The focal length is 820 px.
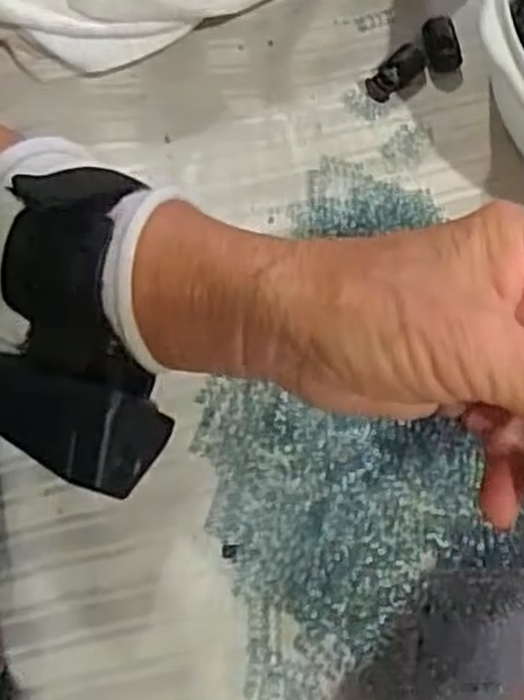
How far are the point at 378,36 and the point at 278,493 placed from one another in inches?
7.52

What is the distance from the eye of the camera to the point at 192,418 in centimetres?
32.1

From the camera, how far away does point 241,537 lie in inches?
12.43

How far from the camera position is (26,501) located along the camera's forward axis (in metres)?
0.328

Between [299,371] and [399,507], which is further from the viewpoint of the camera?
[399,507]

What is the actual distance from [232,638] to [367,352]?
134 mm

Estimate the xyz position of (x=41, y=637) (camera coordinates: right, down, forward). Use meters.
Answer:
(-0.072, 0.093, 0.323)

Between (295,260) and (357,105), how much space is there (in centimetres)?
12.6

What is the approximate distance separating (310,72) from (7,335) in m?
0.157

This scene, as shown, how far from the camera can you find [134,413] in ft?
0.915

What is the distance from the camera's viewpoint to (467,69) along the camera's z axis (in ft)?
1.080

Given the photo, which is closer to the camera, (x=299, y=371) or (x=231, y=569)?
(x=299, y=371)

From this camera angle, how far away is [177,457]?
1.046 feet

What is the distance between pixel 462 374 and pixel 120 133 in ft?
0.635

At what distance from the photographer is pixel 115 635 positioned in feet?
1.034

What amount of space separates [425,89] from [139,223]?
0.144 m

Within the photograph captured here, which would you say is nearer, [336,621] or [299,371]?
[299,371]

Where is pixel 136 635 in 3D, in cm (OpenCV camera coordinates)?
(-3.9, 9.2, 31.4)

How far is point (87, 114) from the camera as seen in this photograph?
34.4 cm

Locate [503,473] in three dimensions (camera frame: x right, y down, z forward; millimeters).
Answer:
(71, 35, 247)

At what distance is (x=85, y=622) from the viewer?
318 mm
